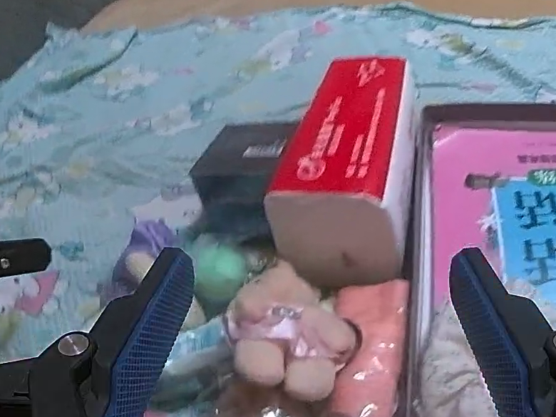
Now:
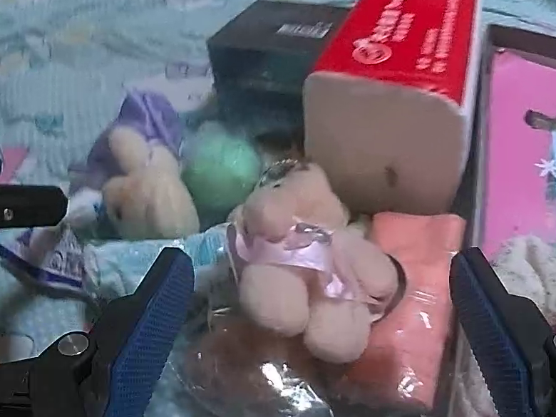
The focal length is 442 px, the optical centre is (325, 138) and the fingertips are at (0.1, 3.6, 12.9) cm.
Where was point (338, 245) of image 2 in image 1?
[305, 318]
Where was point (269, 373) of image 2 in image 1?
[267, 416]
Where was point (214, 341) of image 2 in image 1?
[226, 399]
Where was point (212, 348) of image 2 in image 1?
[225, 405]
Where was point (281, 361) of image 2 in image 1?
[275, 406]
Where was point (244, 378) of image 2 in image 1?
out of view
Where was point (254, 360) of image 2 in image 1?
[255, 407]
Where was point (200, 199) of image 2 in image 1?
[202, 297]
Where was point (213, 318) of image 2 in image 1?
[223, 383]
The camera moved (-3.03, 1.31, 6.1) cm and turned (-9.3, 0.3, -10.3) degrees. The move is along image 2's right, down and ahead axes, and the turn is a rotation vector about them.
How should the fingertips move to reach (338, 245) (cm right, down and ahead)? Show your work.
Same point in image 1: (305, 318)
Lens distortion: too large to triangulate
Estimated depth ≈ 16.6 cm
Right of the camera = (x − centre x) × depth / focal length = (338 − 325) × 16.6 / 442 = 0.5 cm
Down from the camera = (y − centre y) × depth / focal length = (245 − 138) × 16.6 / 442 = 4.0 cm
Offset = (right, down, depth) − fingertips = (0.5, 4.0, 16.6) − (0.1, 3.6, 12.9) = (0.4, 0.4, 3.7) cm
Between the fingers? no
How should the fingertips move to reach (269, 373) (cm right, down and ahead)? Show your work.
Same point in image 1: (267, 416)
Lens distortion: too large to triangulate
Estimated depth ≈ 13.7 cm
Right of the camera ≈ -1.9 cm
Down from the camera ≈ 8.2 cm
Offset = (right, down, depth) − fingertips = (-1.9, 8.2, 13.7) − (0.1, 3.6, 12.9) = (-2.0, 4.6, 0.8) cm
Between the fingers? no
